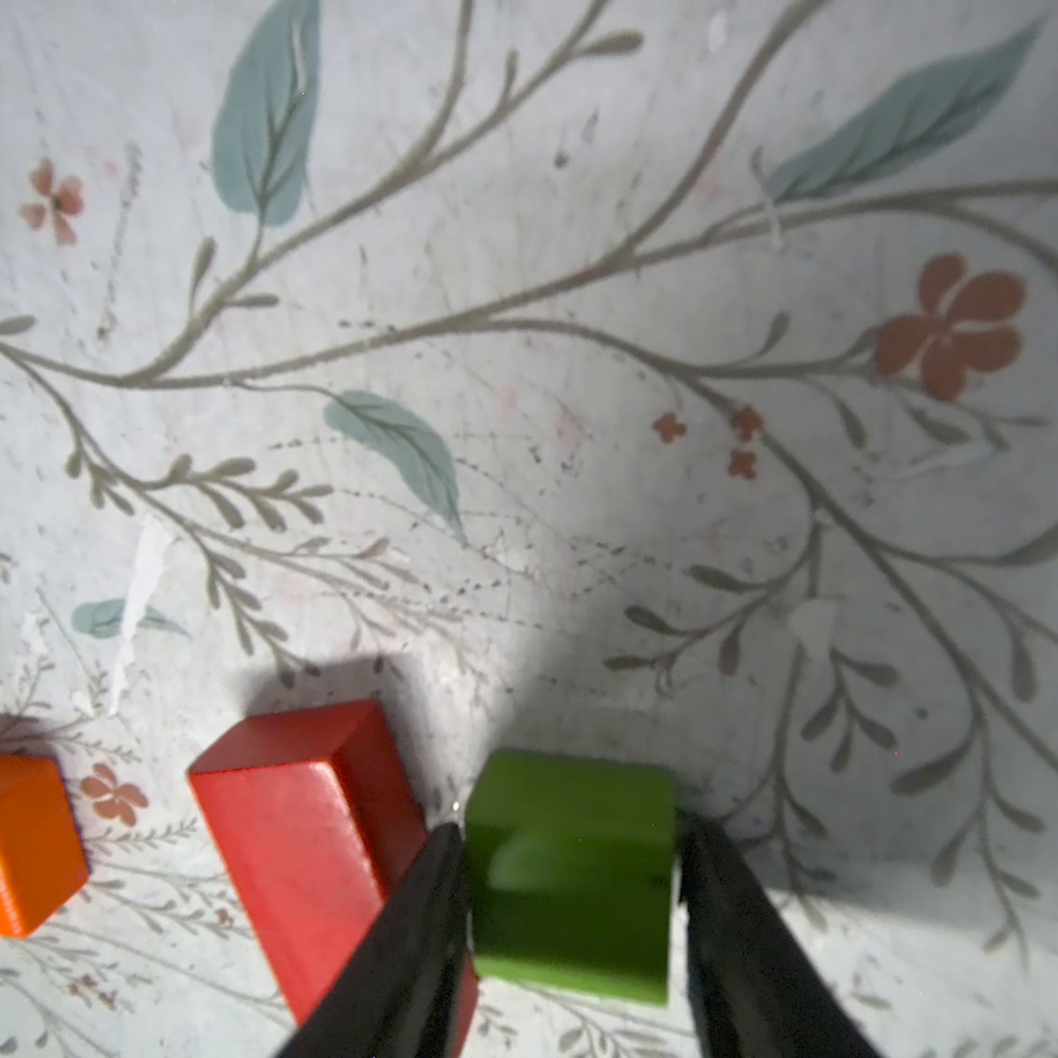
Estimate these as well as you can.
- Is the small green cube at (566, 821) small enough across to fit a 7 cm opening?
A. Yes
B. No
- A.
